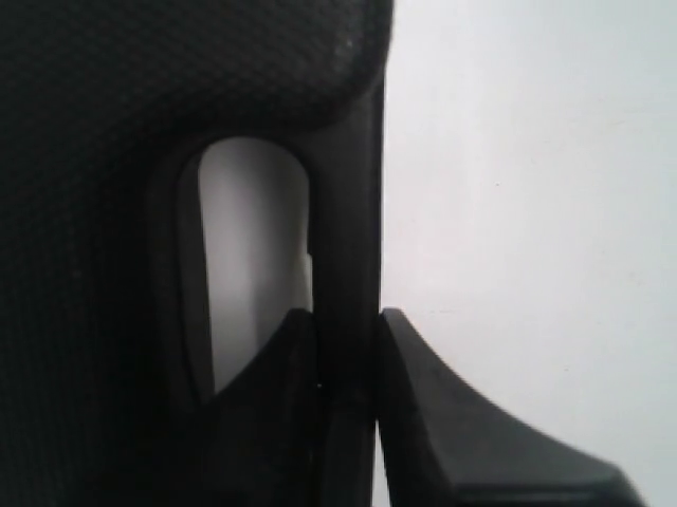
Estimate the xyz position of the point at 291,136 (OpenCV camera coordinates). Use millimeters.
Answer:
(-9, -18, 100)

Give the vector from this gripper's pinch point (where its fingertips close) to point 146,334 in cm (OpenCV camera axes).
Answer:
(-4.0, -1.3, -1.5)

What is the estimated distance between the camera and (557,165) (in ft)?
0.539

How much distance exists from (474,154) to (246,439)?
4.61 inches

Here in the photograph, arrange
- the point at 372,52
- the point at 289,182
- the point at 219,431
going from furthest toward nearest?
the point at 289,182 → the point at 372,52 → the point at 219,431

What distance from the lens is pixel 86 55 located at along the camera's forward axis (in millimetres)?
85

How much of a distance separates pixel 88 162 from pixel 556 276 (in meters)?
0.147

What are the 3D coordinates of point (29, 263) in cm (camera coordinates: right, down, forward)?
(-5.5, 0.6, 9.3)

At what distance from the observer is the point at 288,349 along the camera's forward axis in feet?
0.316

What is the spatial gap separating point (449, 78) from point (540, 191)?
0.048m

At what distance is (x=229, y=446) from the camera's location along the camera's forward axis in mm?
64

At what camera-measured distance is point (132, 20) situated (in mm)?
84

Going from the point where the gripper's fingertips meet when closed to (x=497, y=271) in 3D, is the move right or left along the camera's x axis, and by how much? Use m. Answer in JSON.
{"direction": "right", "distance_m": 0.051}

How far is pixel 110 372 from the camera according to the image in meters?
0.102

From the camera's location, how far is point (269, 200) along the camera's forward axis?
150 mm

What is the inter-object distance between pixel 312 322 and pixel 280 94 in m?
0.048

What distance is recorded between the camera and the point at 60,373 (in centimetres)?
9.9

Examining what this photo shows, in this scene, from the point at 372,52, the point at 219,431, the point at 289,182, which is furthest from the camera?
the point at 289,182

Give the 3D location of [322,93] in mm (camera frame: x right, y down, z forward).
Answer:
(-3, -24, 90)

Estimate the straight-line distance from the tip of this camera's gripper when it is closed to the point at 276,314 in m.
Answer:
0.046

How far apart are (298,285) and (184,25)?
0.090 metres

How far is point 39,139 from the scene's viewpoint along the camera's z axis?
8.8cm

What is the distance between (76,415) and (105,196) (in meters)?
0.044

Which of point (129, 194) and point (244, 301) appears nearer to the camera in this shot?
point (129, 194)

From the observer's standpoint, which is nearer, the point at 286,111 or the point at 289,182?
the point at 286,111

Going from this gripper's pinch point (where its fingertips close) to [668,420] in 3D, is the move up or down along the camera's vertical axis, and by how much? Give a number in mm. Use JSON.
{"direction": "down", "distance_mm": 40}

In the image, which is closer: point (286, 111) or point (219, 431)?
point (219, 431)
